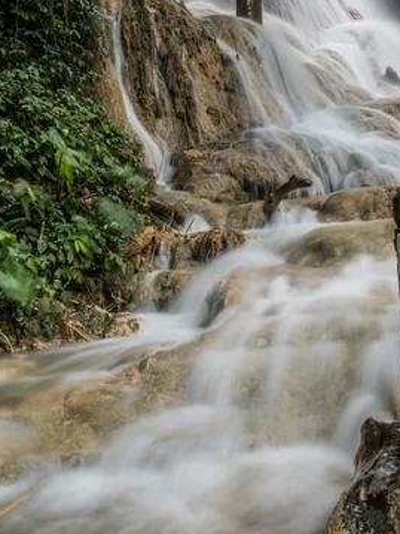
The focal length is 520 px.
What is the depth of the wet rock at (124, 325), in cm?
488.3
